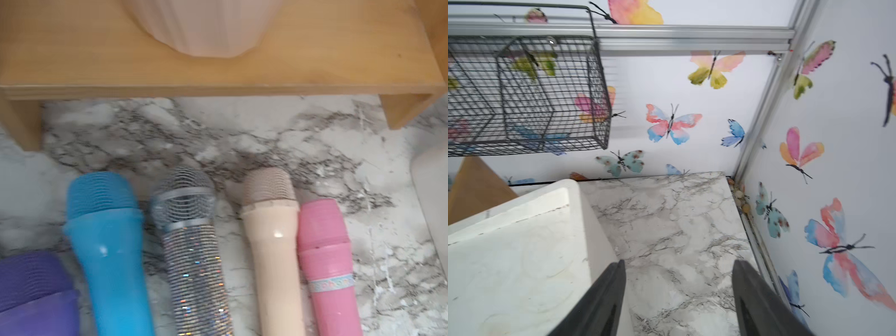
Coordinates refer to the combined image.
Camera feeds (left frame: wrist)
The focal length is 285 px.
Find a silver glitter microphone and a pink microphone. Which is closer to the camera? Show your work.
Silver glitter microphone: pixel (200, 302), depth ≈ 19.6 cm
Pink microphone: pixel (330, 294), depth ≈ 22.7 cm
Compare the depths: 19.6 < 22.7
Closer: silver glitter microphone
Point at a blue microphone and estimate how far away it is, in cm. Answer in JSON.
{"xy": [112, 280], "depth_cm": 18.6}
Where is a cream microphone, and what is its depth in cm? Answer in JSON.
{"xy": [278, 280], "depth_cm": 21.8}
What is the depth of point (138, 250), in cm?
20.0
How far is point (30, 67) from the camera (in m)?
0.17
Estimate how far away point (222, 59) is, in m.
0.20
